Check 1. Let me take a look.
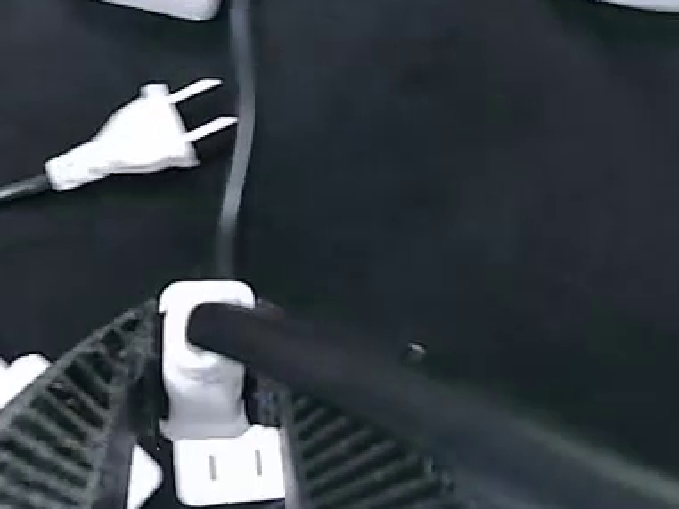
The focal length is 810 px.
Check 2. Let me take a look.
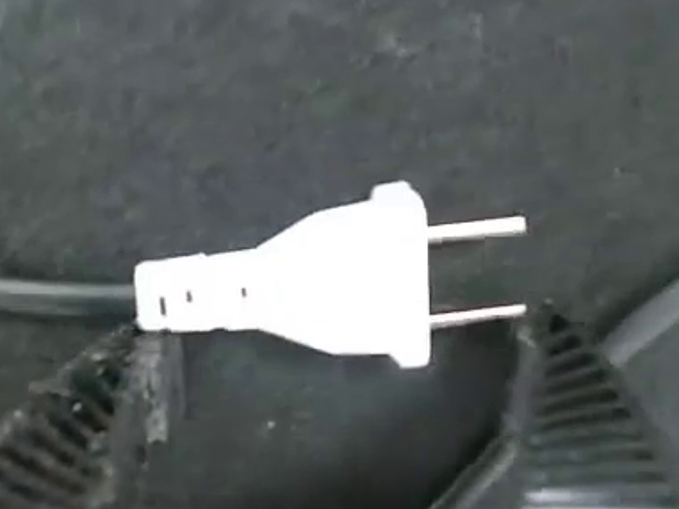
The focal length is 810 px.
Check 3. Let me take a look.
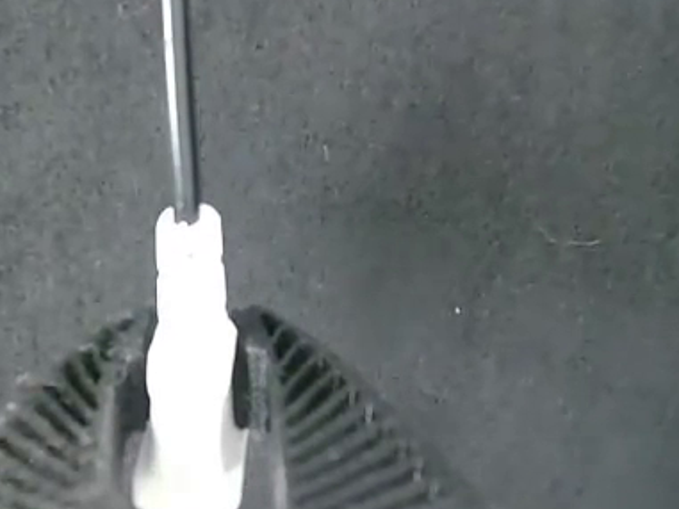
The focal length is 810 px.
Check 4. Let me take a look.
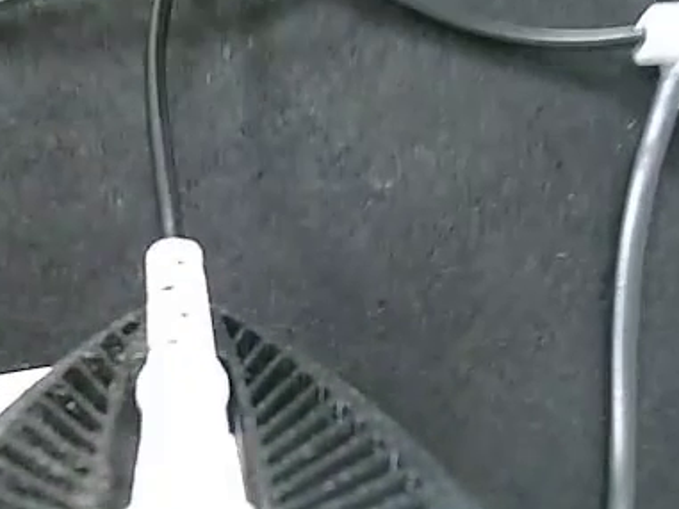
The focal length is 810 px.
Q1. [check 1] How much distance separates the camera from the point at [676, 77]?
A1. 10.0 inches

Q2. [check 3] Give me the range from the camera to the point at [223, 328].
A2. 4.7 inches

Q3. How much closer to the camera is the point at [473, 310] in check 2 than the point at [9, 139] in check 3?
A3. 1.3 inches

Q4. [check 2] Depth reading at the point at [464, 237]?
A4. 4.8 inches

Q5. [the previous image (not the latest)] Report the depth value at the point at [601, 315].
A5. 7.1 inches

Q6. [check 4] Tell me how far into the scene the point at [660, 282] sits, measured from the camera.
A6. 6.7 inches

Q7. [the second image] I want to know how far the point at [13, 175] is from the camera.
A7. 4.0 inches

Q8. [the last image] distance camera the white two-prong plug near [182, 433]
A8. 4.2 inches

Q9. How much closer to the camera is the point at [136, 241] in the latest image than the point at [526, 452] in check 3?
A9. 1.0 inches

